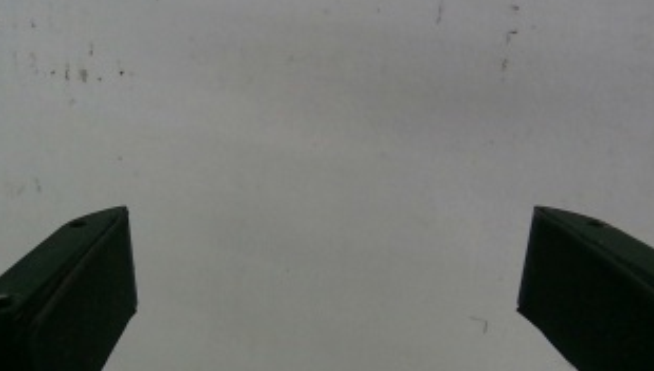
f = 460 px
- How far is point x=152, y=53 from where the picture was taken?
1. 0.120 m 2. 0.215 m
- 2.
- I'm checking: point x=473, y=182 further than 0.09 m from the camera?
1. Yes 2. No
- 1.
- Please verify whether the lens is less than 0.46 m from point x=258, y=199.
1. No 2. Yes
- 2.
- what depth is point x=20, y=5 at
1. 0.373 m 2. 0.138 m 3. 0.612 m 4. 0.227 m
- 4.
- depth from camera for point x=496, y=218
1. 0.193 m 2. 0.058 m 3. 0.106 m 4. 0.351 m
- 1.
